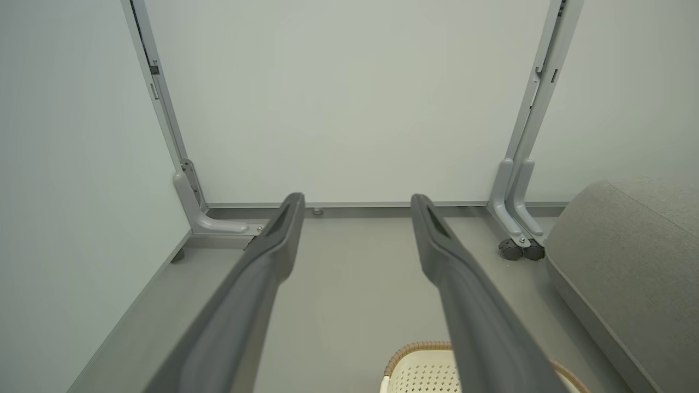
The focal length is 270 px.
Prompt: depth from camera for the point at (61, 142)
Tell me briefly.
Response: The point at (61, 142) appears at a camera distance of 403 mm.

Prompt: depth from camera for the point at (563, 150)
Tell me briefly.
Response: The point at (563, 150) appears at a camera distance of 824 mm.

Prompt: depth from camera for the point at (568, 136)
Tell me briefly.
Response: The point at (568, 136) appears at a camera distance of 799 mm.

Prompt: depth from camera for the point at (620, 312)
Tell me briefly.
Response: The point at (620, 312) appears at a camera distance of 461 mm.

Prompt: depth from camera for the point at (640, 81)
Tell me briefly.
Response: The point at (640, 81) appears at a camera distance of 708 mm.

